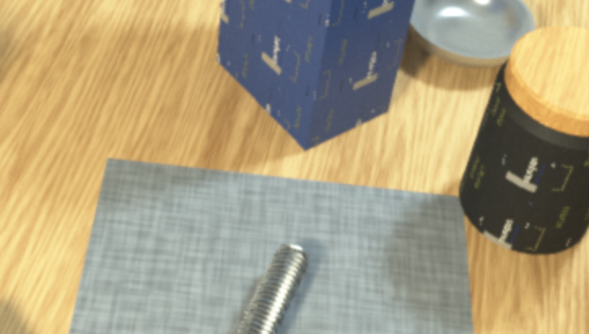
The jar at pixel column 552, row 139 sits 0.556 meters from the camera.
From the lens, the bowl at pixel column 469, row 20 is about 0.766 meters away.
The 3D distance between the jar at pixel column 552, row 139 and the bowl at pixel column 469, row 20 comes to 0.229 meters.
Measured from the camera, the spot at pixel column 262, row 26 is 0.647 meters away.
From where the picture was taken, the spot at pixel column 57, row 114 is about 0.661 meters away.
The Euclidean distance from the spot at pixel column 262, row 26 to the spot at pixel column 283, row 251 measures 0.148 meters.
